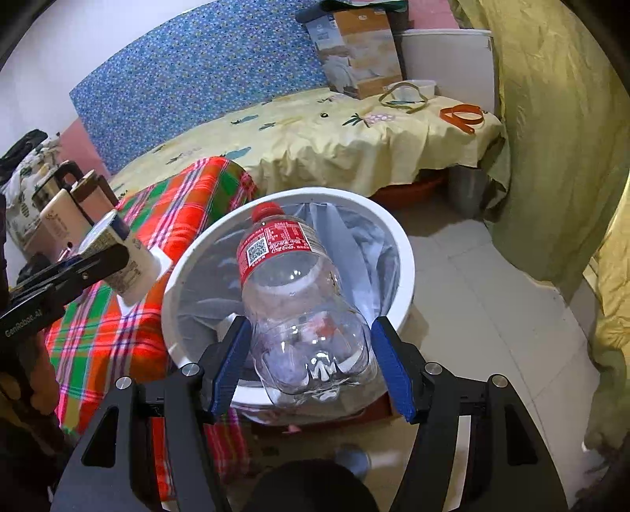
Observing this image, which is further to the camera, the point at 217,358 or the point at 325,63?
the point at 325,63

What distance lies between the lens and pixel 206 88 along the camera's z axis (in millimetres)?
1092

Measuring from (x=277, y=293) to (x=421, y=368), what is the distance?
0.243 ft

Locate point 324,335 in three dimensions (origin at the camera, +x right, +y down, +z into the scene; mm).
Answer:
(7, 33, 103)

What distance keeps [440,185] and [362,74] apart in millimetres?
669

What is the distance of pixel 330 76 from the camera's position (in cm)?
110.6

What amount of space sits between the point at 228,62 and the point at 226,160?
1099 millimetres

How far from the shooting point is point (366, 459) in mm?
409

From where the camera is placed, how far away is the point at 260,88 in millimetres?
1180

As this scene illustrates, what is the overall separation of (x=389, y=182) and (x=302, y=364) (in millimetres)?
675

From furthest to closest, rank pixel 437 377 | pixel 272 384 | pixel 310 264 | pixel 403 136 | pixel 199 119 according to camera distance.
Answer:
pixel 199 119 → pixel 403 136 → pixel 310 264 → pixel 272 384 → pixel 437 377

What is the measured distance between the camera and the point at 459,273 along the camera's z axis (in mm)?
718

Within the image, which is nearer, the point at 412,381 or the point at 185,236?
the point at 412,381

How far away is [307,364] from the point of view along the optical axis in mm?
98

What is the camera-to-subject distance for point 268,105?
3.884ft

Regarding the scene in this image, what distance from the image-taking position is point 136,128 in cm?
110.6

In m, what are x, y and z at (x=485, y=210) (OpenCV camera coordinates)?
(0.728, -0.207, 0.780)

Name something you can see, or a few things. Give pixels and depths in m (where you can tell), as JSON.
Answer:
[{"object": "empty clear plastic bottle", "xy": [299, 299]}, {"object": "bin", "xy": [406, 252], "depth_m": 0.184}]
